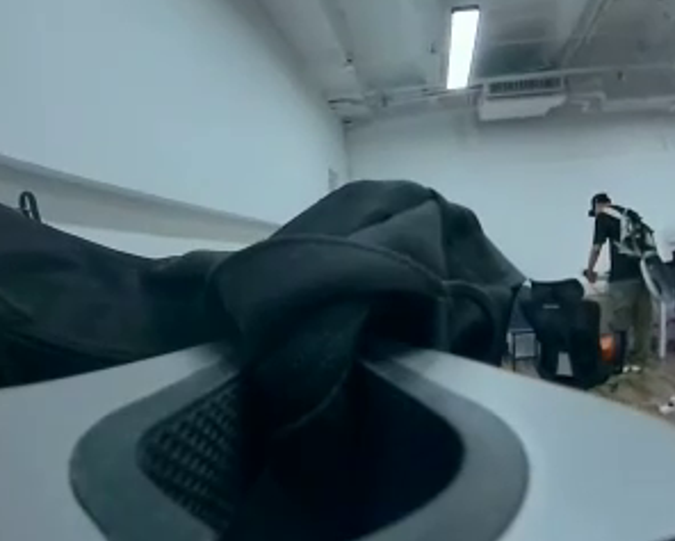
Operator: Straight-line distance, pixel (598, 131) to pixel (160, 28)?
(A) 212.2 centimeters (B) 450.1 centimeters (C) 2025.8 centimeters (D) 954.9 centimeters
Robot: (B)
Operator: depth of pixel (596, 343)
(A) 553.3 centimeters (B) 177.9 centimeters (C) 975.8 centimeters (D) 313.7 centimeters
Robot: (B)
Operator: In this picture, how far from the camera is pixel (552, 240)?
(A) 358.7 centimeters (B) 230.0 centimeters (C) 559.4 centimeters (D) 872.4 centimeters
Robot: (A)
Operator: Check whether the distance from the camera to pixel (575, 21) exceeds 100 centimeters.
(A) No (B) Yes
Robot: (B)
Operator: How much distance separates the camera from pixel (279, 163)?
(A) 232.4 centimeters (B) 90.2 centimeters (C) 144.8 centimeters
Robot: (A)
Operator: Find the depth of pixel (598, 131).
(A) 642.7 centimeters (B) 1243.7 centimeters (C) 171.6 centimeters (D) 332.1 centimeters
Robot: (D)
